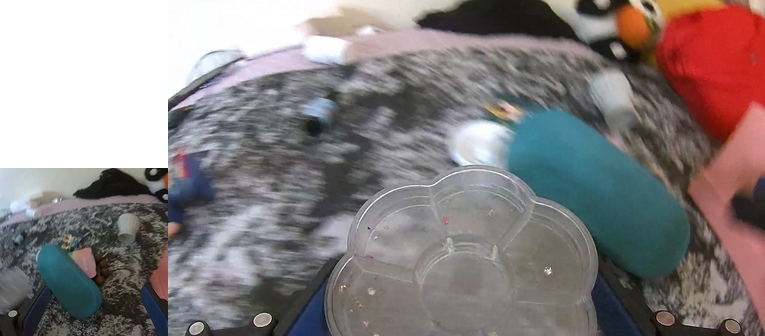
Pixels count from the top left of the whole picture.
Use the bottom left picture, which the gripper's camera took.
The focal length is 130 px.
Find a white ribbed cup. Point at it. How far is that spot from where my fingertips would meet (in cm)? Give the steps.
Where the fingertips would meet: at (96, 287), depth ≈ 12.9 cm
White ribbed cup: at (127, 227), depth ≈ 30.4 cm
Ahead = object depth - fingertip depth = 30.4 - 12.9 = 17.5 cm
Right of the fingertips ≈ 7.7 cm
Down from the fingertips ≈ -9.4 cm
Total distance = √(ahead² + right² + down²) = √(17.5² + 7.7² + (-9.4)²) = 21.3 cm
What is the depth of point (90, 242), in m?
0.35
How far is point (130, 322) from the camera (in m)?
0.19
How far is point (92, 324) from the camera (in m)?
0.20
